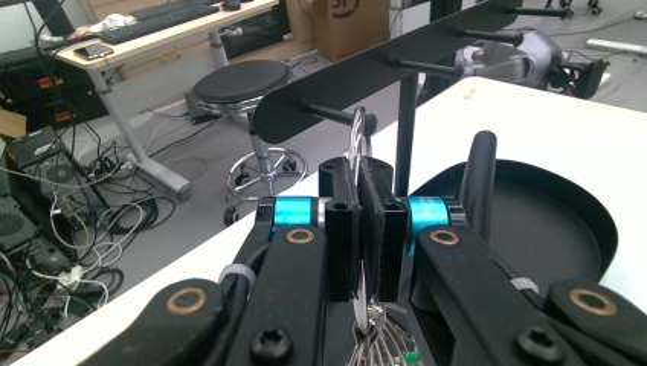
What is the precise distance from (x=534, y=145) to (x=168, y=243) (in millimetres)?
1226

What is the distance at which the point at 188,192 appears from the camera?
145.1cm

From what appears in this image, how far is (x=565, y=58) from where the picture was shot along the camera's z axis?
1.693 meters

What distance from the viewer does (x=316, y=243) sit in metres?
0.072

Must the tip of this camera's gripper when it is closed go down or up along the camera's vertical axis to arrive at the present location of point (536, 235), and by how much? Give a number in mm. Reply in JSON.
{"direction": "down", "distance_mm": 41}

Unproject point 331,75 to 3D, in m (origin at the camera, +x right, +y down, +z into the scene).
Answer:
(0.004, -0.052, 0.160)

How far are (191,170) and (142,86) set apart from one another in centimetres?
42.7

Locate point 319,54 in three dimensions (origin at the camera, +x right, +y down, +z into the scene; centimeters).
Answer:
(-3.2, -103.3, 265.0)

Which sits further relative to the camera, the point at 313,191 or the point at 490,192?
the point at 313,191

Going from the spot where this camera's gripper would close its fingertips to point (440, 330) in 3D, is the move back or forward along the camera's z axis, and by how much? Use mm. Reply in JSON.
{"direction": "back", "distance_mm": 41}

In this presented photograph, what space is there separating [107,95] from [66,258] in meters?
0.657

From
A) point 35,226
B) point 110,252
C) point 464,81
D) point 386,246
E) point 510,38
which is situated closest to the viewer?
point 386,246

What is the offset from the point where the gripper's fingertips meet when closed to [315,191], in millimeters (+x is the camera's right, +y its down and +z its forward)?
(-20, 3, 299)

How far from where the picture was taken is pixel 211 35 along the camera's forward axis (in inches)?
63.59

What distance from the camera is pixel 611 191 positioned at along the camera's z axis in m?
0.333

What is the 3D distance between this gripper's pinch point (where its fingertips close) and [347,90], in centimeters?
7.7

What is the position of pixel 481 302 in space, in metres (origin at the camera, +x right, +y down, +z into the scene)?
(0.026, 0.020, 0.055)

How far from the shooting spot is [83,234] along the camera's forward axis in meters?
1.319

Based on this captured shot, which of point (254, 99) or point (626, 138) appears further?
point (254, 99)

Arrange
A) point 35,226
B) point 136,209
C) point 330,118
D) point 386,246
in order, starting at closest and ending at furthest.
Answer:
1. point 386,246
2. point 330,118
3. point 35,226
4. point 136,209

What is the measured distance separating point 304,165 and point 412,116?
1261 millimetres

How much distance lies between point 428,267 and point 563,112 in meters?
0.544

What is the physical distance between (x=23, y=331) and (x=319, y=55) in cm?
235.3

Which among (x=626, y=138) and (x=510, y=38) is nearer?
(x=510, y=38)

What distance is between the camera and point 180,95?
2248mm

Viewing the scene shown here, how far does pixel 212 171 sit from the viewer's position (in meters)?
1.569

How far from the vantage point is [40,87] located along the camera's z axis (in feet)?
6.552
